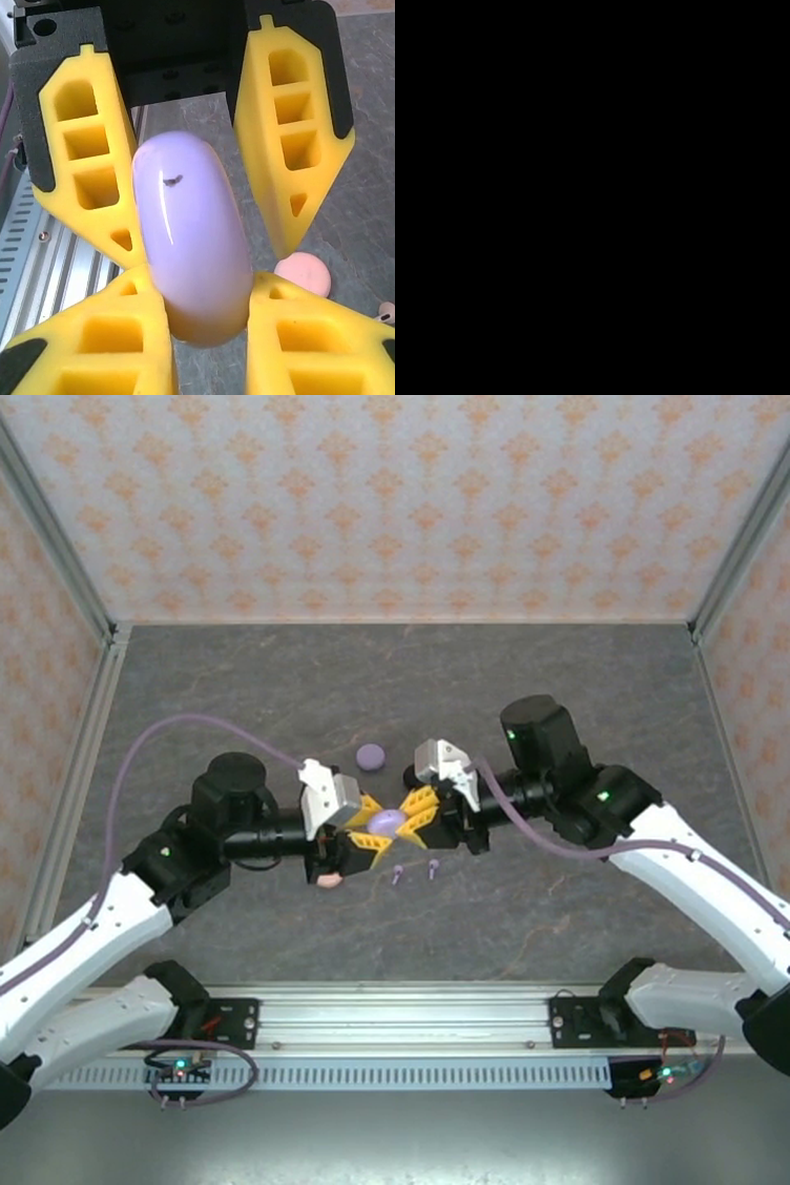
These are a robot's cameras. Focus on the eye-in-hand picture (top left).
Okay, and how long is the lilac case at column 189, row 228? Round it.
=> 4 centimetres.
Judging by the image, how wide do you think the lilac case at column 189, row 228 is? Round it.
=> 2 centimetres.
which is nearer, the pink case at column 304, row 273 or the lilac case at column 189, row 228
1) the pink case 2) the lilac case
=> 2)
